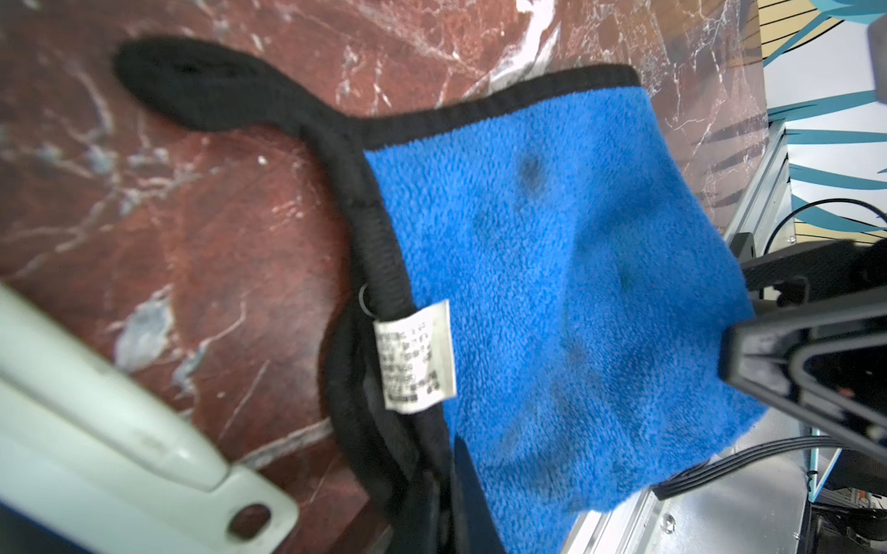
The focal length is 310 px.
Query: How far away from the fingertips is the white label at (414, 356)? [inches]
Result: 1.5 inches
